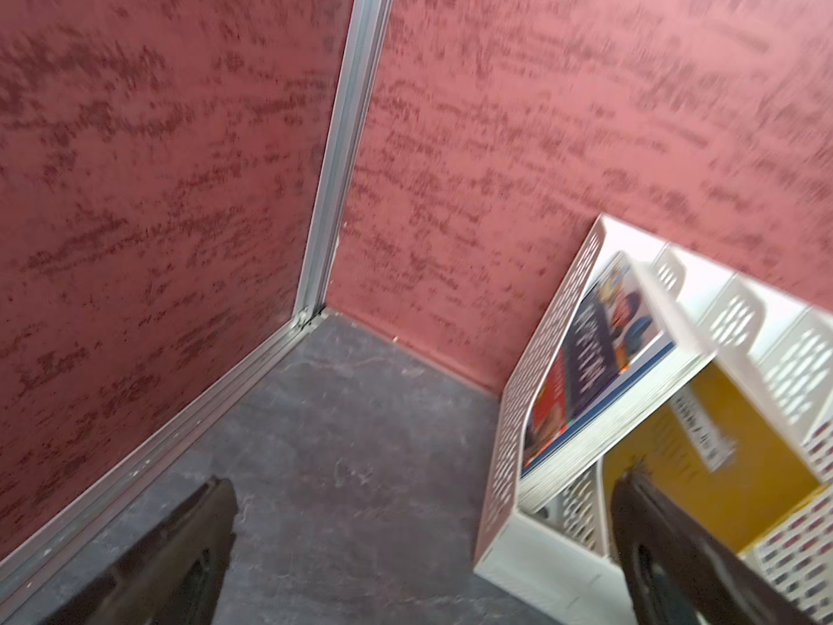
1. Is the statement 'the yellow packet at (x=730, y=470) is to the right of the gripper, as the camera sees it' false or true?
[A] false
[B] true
[B] true
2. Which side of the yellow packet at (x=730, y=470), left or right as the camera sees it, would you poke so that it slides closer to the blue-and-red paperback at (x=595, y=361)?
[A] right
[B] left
[A] right
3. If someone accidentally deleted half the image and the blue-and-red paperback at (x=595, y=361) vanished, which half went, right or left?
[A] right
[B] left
[A] right
